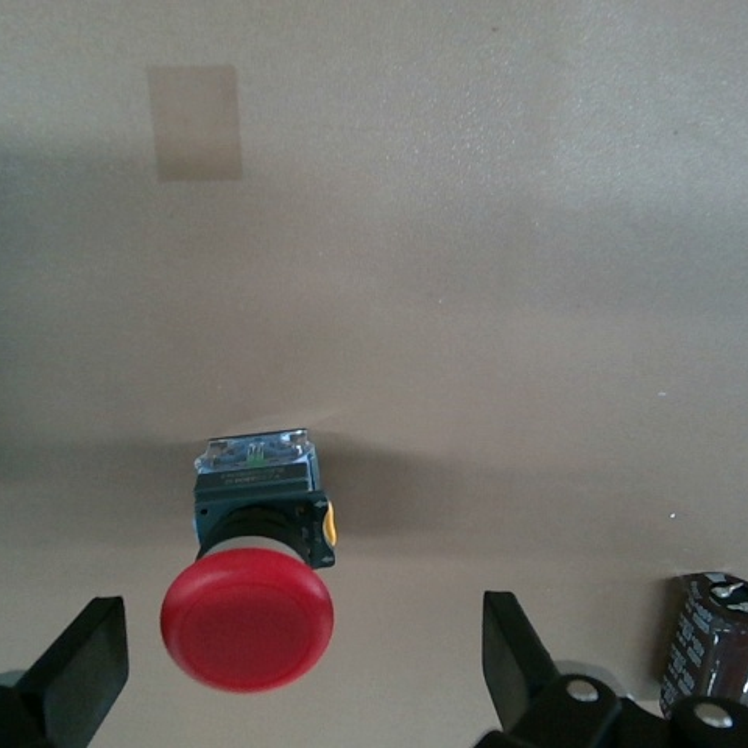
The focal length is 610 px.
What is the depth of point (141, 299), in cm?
18.1
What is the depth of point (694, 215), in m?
0.186
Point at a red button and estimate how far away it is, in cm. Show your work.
Position in the image: (250, 611)
Endpoints: (161, 620), (332, 620)
Size in the image = 332 - 161 = 171 px
Actual size ≈ 3.7 cm
Distance from the camera = focal length * actual size / size in the image = 610 * 3.7 / 171 = 13.2 cm
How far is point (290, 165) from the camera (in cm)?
17.2
